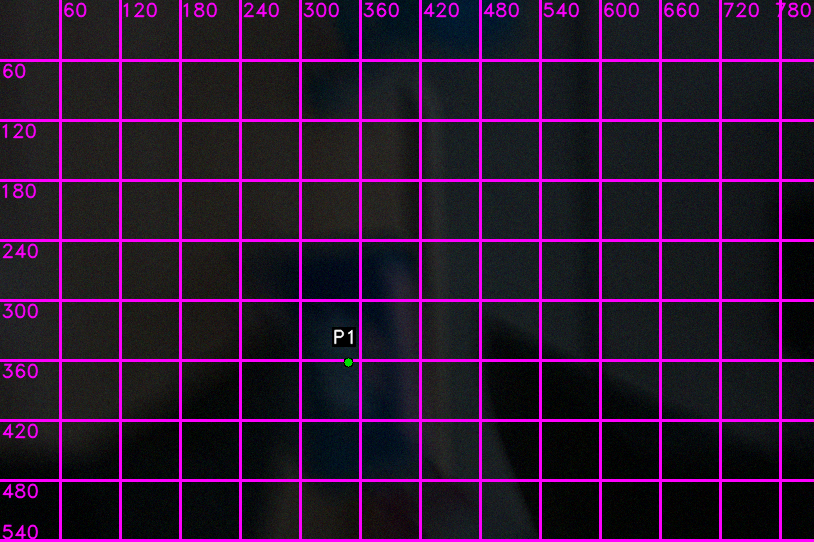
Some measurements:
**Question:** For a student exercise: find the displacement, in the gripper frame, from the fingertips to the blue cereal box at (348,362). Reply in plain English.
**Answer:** Travel 1.2 cm left, 2.1 cm down and 3.0 cm forward.

